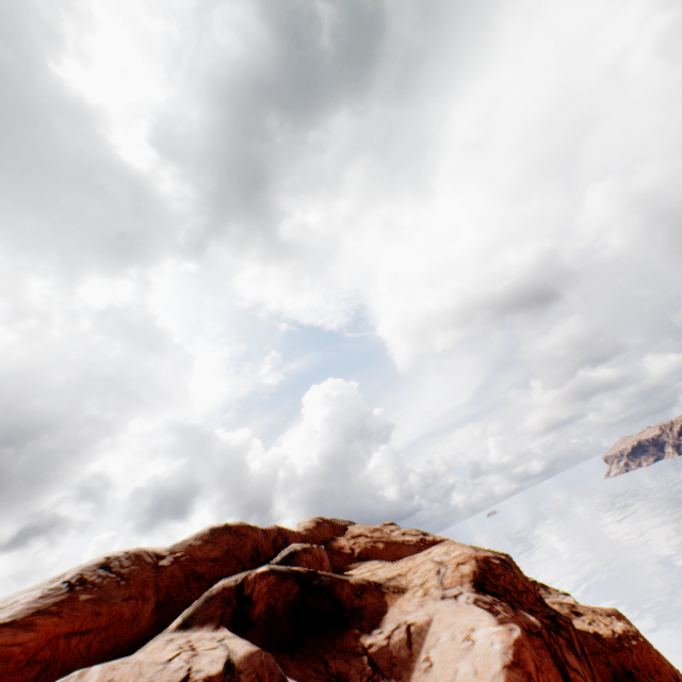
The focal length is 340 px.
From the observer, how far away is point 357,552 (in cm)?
3070

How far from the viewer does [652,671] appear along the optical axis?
20.5 meters

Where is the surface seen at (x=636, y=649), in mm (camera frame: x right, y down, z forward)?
(18333, 19126, 21141)

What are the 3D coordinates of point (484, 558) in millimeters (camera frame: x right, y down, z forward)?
(8971, 13640, 21344)

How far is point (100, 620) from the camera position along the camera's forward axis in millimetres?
17609

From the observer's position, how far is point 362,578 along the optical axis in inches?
853

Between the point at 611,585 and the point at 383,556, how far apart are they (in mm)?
73929

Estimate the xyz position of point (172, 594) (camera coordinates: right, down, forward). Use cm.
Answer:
(-1009, 1512, 2038)

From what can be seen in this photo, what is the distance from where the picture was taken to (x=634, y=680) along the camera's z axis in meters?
19.9

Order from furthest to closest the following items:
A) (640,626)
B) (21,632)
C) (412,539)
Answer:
1. (640,626)
2. (412,539)
3. (21,632)

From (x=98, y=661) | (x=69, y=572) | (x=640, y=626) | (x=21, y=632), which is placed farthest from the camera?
(x=640, y=626)

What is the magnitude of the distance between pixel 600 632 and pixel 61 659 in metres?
31.2

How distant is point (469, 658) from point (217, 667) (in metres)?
10.0

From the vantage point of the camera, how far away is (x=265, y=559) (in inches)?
976

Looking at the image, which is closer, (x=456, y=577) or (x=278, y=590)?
(x=278, y=590)

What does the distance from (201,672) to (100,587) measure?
10.0 metres

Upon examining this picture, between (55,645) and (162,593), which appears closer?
(55,645)

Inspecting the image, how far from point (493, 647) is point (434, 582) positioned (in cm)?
715

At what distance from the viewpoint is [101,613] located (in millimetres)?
17797

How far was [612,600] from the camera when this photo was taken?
65.7 m

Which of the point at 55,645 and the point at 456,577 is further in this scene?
the point at 456,577

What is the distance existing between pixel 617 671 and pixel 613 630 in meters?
3.18

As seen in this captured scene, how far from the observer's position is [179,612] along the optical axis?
66.3 feet
